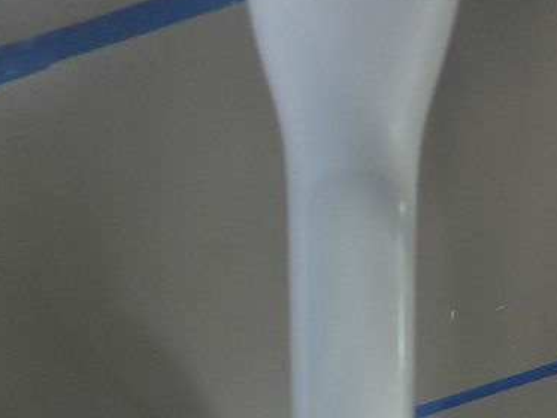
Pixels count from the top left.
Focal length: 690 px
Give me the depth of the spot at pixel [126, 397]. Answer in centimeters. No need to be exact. ~33 cm
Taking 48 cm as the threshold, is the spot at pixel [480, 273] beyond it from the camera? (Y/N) N
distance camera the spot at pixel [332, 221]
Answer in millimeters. ~123 mm
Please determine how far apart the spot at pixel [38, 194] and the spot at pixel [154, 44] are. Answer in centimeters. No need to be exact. ~7 cm
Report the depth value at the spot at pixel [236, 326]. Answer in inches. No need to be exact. ~13 in
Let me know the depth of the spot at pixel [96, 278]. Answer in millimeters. ~291 mm
